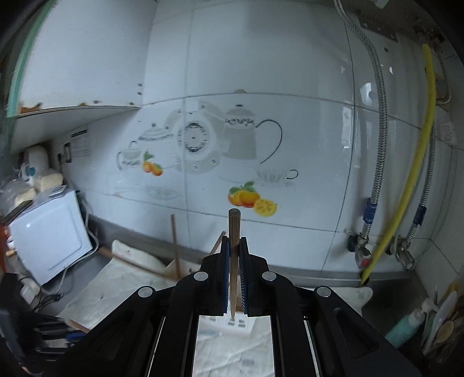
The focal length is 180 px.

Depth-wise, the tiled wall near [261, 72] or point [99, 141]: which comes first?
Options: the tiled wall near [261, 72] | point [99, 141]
the tiled wall near [261, 72]
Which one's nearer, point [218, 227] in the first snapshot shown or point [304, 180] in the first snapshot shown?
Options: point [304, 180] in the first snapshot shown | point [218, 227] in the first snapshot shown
point [304, 180] in the first snapshot shown
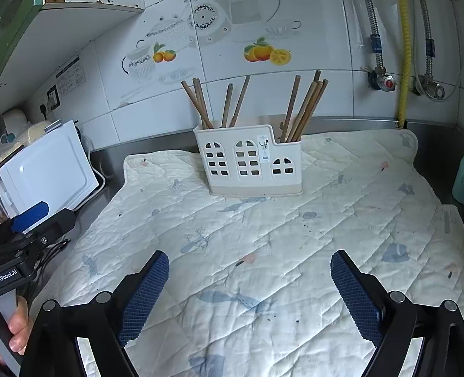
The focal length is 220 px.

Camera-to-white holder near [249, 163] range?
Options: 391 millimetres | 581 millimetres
391 millimetres
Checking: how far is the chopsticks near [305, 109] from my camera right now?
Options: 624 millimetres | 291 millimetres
291 millimetres
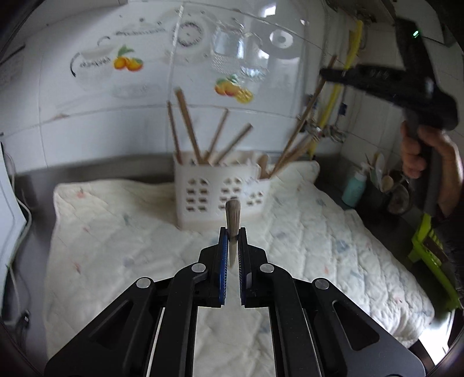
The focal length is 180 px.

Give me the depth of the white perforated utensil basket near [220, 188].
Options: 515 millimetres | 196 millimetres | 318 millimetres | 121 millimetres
318 millimetres
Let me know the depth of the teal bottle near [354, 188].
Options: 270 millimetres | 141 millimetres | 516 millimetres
516 millimetres
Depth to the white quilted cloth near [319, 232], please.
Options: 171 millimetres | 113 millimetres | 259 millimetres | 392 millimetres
392 millimetres
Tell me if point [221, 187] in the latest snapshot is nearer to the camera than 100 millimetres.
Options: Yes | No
No
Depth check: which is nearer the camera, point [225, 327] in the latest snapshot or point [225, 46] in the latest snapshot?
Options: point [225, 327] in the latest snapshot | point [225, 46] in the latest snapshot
point [225, 327] in the latest snapshot
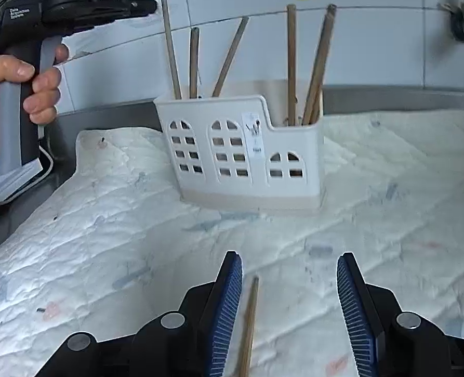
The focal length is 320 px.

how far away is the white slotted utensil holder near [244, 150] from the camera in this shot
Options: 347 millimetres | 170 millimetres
347 millimetres
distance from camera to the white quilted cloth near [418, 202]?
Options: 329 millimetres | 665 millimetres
329 millimetres
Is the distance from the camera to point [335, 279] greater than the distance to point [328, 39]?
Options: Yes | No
Yes
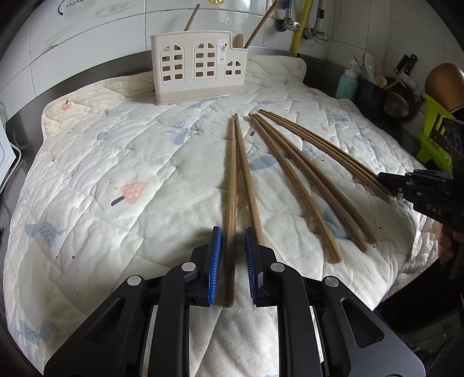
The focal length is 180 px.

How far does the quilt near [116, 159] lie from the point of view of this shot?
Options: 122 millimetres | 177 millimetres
177 millimetres
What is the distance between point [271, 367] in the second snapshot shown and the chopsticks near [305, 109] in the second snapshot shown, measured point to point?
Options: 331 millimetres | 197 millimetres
331 millimetres
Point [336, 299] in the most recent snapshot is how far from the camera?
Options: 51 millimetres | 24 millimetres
51 millimetres
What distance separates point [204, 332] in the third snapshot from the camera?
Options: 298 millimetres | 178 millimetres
178 millimetres
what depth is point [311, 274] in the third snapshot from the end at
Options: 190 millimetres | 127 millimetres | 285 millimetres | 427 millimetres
285 millimetres
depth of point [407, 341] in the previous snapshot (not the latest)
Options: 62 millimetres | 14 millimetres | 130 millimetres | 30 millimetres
62 millimetres
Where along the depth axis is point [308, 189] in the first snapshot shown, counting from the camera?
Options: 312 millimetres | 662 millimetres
312 millimetres
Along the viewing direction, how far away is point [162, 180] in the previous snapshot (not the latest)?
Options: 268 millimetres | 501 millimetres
501 millimetres
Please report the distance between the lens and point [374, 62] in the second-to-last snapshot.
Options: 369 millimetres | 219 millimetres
369 millimetres
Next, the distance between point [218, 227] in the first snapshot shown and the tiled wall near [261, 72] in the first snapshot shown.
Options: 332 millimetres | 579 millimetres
332 millimetres
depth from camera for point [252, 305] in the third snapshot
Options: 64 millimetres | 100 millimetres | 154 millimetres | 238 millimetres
64 millimetres
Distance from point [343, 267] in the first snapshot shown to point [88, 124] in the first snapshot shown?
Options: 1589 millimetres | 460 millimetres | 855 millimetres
855 millimetres
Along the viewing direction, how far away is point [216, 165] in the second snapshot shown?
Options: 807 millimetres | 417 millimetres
417 millimetres
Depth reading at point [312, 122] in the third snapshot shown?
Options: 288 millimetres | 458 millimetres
458 millimetres
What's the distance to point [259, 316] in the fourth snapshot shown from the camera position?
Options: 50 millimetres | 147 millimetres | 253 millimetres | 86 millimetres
253 millimetres
